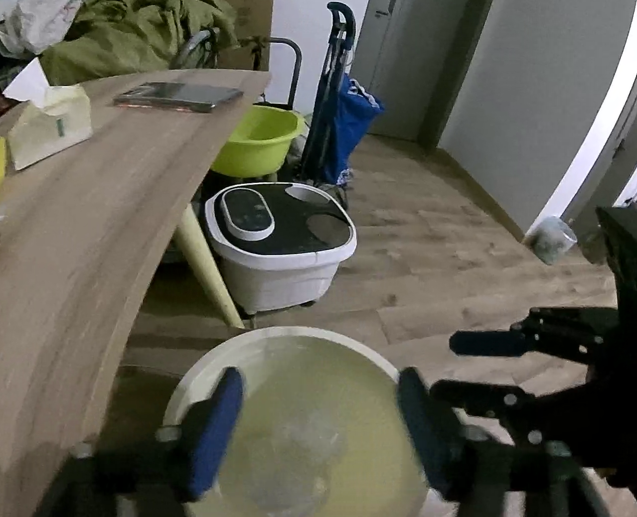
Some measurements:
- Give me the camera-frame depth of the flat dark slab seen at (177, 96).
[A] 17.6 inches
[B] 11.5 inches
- [B]
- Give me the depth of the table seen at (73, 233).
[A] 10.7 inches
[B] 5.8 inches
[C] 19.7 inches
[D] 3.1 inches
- [B]
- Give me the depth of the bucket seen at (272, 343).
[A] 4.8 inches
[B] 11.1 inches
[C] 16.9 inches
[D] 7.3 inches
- [B]
